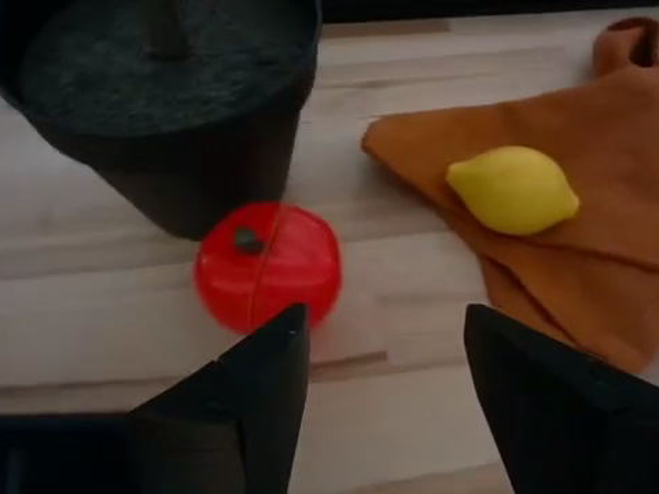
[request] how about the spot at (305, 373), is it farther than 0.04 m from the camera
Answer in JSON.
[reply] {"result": true}
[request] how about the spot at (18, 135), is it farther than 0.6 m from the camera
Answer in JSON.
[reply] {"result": false}
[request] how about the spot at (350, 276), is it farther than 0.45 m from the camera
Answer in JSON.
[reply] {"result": false}
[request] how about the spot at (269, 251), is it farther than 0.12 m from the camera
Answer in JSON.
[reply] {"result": true}
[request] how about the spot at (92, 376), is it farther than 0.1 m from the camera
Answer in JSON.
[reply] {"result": true}
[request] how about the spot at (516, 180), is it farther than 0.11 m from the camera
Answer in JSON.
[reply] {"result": true}
